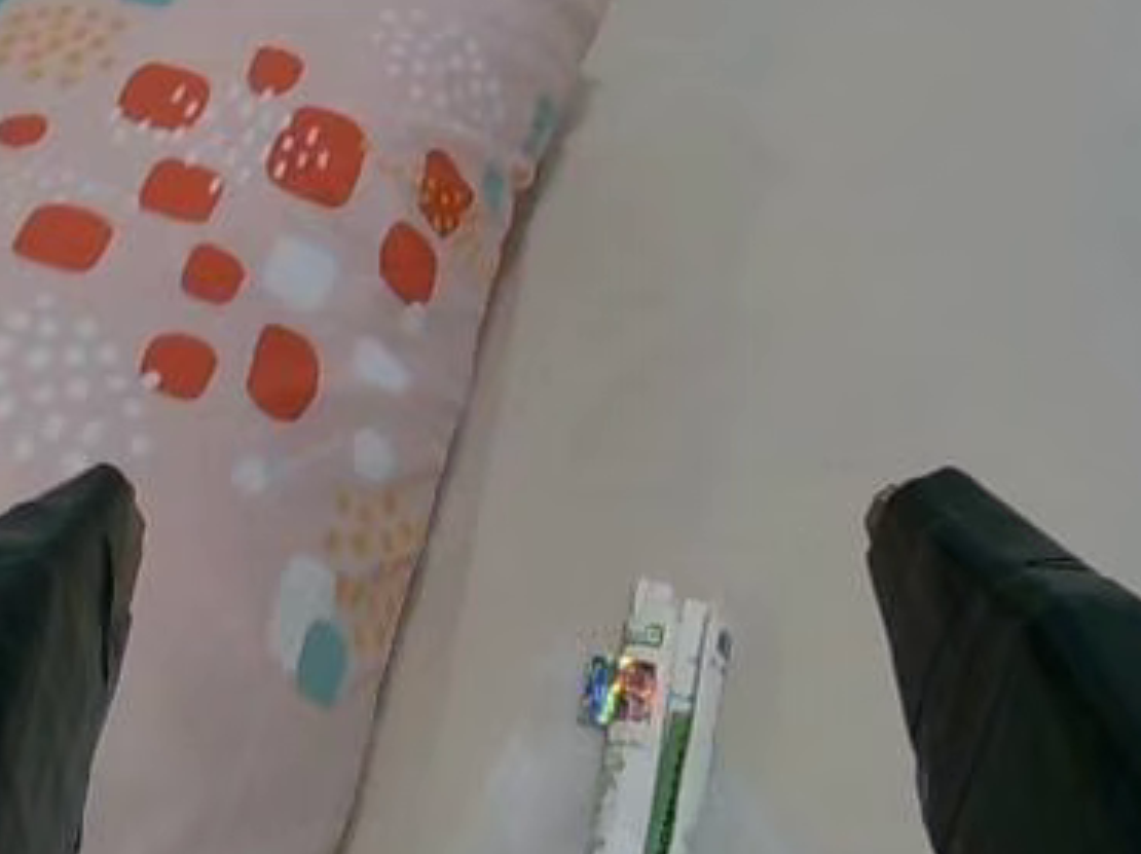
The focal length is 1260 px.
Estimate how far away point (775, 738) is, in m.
0.41
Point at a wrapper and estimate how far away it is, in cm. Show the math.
Position in the image: (652, 796)
Edge pixels: (599, 796), (703, 813)
Size in pixels = √((703 − 599)² + (813 − 796)²) = 105 px
True size ≈ 3.1 cm
Depth = focal length × true size ÷ size in pixels = 1260 × 3.1 ÷ 105 = 37.2 cm
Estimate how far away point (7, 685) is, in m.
0.08
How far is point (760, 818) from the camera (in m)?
0.39
